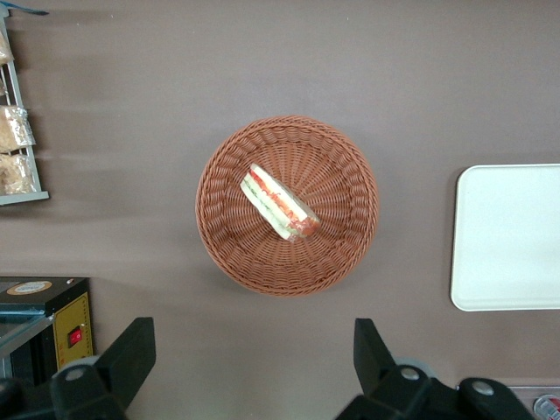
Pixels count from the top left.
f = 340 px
What is the position of the sandwich relative to the gripper's fingertip point, as x, y, z in inches with camera axes x right, y down, z forward?
(0.3, -2.6, 12.9)
